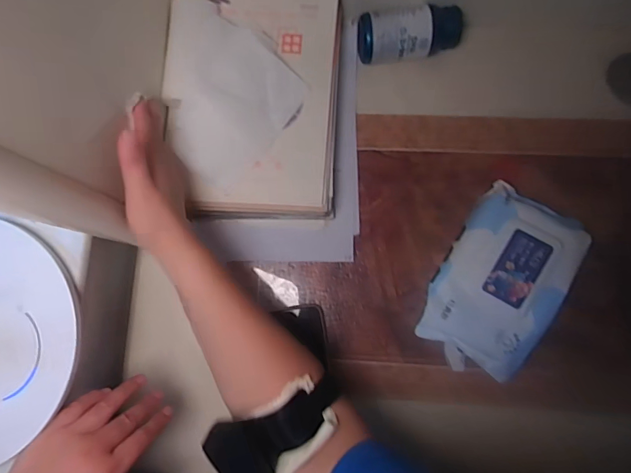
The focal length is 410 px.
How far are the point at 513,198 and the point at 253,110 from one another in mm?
296

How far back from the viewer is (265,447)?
321mm

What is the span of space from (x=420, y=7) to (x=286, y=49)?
0.532ft

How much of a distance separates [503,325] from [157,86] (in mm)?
444

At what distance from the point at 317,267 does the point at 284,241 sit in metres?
0.051

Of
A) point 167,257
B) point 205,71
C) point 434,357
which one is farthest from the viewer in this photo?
point 434,357

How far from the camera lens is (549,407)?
47.4cm

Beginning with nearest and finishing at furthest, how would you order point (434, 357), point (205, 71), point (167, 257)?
point (167, 257), point (205, 71), point (434, 357)

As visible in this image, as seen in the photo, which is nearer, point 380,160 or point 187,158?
point 187,158

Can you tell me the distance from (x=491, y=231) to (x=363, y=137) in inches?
7.32

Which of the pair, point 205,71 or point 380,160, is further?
point 380,160

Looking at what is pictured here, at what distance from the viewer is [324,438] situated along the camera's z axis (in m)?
0.317

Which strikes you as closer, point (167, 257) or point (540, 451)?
point (167, 257)

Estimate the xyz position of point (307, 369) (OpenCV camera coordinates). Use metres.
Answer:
(-0.008, 0.110, 0.340)

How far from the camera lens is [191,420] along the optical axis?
487 mm

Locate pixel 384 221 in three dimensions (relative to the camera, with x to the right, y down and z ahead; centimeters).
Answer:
(8.2, -1.9, 50.5)

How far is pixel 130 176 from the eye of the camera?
31.2cm

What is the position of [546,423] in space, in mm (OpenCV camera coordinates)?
(255, 209, 479)

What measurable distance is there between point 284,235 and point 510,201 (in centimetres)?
25.2

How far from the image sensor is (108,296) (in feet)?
1.552

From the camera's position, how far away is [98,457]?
1.032ft

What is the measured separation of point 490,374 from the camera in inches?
18.02

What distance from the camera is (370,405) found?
48.4 cm
